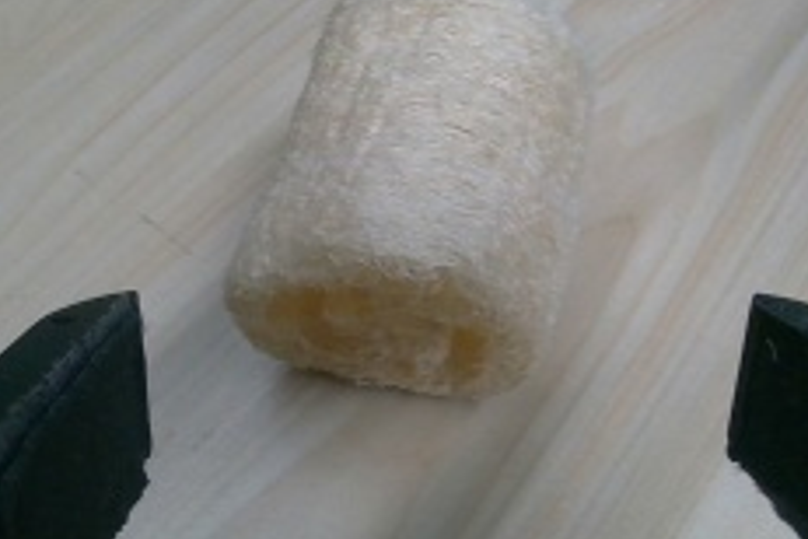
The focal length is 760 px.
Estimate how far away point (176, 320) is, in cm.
18.5
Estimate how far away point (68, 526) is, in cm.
7.3
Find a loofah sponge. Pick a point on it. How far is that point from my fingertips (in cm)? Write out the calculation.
Where the fingertips would meet: pixel (443, 330), depth ≈ 11.2 cm
Loofah sponge: pixel (421, 183), depth ≈ 12.8 cm
Forward = object depth − fingertip depth = 12.8 − 11.2 = 1.6 cm
Right of the fingertips ≈ -0.2 cm
Down from the fingertips ≈ -2.4 cm
Total distance = √(forward² + right² + down²) = √(1.6² + (-0.2)² + (-2.4)²) = 2.9 cm
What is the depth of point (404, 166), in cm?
12.9
